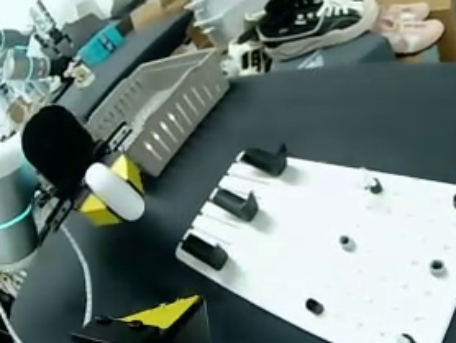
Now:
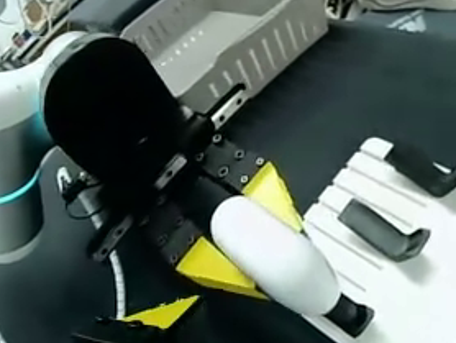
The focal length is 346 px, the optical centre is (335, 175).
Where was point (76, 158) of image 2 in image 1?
[55, 181]
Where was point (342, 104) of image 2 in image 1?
[231, 136]
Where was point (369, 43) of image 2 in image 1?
[255, 88]
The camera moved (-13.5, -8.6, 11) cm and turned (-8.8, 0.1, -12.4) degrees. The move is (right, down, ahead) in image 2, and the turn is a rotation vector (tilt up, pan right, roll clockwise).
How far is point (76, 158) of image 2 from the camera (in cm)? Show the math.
Same point in image 1: (55, 181)
Lens distortion: too large to triangulate
Depth by eye ≈ 15.0 cm
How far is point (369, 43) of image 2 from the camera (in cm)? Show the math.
Same point in image 1: (255, 88)
Lens distortion: too large to triangulate
Depth by eye ≈ 41.2 cm
